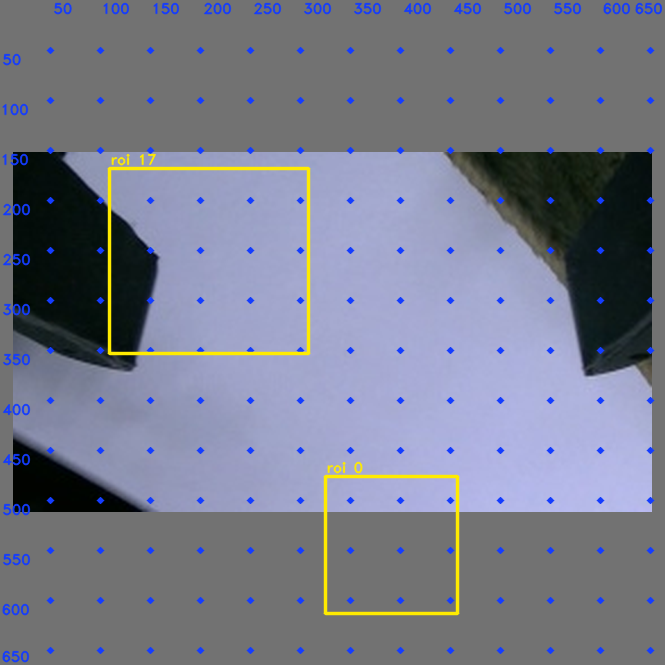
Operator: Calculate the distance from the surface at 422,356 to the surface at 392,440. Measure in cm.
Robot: about 10.5 centimetres
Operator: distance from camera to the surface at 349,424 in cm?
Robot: about 41.0 centimetres
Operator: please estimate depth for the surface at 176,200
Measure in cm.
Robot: about 30.8 centimetres
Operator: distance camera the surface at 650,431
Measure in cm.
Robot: about 31.4 centimetres
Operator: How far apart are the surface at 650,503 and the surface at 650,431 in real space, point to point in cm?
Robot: about 8.9 centimetres
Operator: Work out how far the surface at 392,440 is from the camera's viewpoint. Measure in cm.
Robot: about 40.8 centimetres
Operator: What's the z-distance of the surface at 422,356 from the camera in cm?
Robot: about 33.3 centimetres
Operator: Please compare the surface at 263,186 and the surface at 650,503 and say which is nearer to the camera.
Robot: the surface at 263,186
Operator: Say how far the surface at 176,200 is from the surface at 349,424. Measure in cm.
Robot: about 21.6 centimetres
